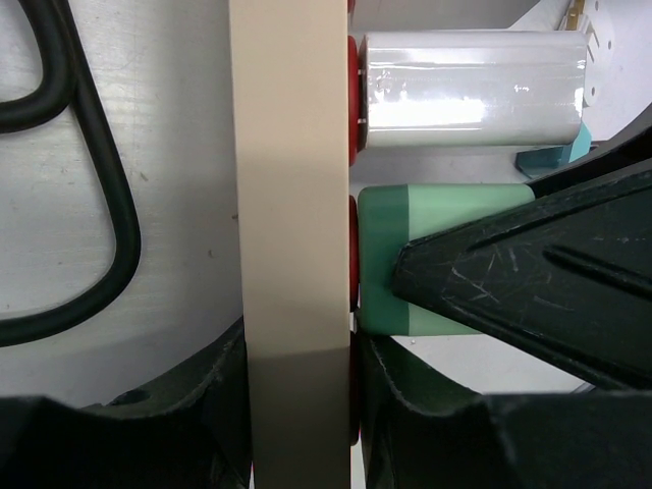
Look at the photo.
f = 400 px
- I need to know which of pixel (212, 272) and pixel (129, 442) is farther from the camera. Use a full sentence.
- As for pixel (212, 272) and pixel (129, 442), the farther away is pixel (212, 272).
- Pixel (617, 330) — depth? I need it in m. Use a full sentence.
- The camera sees pixel (617, 330) at a depth of 0.088 meters.
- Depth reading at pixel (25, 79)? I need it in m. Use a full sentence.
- The camera sees pixel (25, 79) at a depth of 0.098 meters.
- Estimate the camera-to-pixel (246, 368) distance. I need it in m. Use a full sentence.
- Looking through the camera, pixel (246, 368) is about 0.103 meters away.
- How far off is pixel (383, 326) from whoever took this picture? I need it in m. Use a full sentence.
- The distance between the lens and pixel (383, 326) is 0.107 meters.
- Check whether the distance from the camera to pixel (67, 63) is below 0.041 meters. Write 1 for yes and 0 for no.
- 0
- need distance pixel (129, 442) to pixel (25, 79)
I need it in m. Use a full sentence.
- The distance from pixel (129, 442) to pixel (25, 79) is 0.099 meters.
